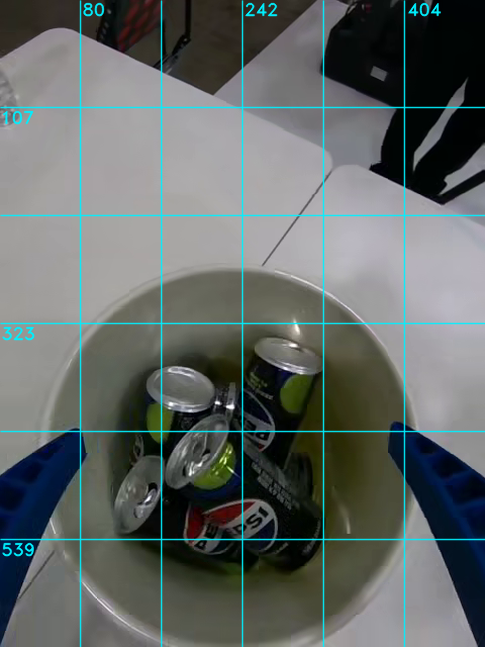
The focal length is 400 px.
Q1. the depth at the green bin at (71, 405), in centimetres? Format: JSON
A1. {"value_cm": 22.8}

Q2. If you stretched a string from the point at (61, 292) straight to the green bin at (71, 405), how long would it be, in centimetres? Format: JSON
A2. {"value_cm": 30.9}

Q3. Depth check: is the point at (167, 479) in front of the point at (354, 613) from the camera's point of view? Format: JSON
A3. {"value": false}

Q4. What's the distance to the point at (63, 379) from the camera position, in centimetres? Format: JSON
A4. {"value_cm": 21.9}

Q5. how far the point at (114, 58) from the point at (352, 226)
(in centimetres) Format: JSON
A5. {"value_cm": 53.4}

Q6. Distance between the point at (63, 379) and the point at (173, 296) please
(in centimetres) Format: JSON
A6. {"value_cm": 8.8}

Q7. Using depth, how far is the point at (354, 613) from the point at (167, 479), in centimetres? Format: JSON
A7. {"value_cm": 12.3}

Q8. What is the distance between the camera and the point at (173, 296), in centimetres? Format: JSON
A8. {"value_cm": 26.9}

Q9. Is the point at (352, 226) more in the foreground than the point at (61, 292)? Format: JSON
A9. {"value": false}

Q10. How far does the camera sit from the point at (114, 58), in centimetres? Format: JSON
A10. {"value_cm": 71.0}

